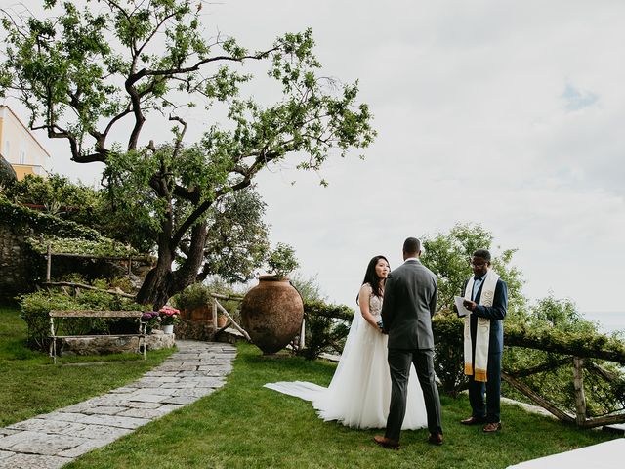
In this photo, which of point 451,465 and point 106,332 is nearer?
point 451,465

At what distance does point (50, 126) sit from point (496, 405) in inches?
433

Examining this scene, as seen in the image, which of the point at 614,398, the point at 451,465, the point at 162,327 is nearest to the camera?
the point at 451,465

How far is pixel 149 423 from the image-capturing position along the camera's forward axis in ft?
17.7

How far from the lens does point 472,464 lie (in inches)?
169

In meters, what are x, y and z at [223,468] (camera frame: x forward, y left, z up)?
(4.06, 0.73, -1.92)

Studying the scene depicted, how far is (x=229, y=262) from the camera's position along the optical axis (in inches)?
843

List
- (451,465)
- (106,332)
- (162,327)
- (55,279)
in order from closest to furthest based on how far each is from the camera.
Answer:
1. (451,465)
2. (106,332)
3. (162,327)
4. (55,279)

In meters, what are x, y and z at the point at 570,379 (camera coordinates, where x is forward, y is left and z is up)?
(6.41, -3.34, -1.88)

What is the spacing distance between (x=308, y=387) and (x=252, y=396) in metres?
1.01

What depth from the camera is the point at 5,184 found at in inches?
848

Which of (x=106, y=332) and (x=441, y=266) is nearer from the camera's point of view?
(x=106, y=332)

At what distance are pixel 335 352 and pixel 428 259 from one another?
54.4 feet

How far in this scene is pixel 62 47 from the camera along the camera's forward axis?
38.5 feet

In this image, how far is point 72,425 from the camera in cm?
531

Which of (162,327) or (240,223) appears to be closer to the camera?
(162,327)

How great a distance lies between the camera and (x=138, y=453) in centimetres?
439

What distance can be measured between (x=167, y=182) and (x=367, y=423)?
29.7 feet

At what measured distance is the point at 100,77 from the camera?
1209 centimetres

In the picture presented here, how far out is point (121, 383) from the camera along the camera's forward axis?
301 inches

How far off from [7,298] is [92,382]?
444 inches

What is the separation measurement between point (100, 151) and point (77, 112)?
1.16m

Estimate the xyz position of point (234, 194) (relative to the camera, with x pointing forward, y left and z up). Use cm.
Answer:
(2144, 336, 171)
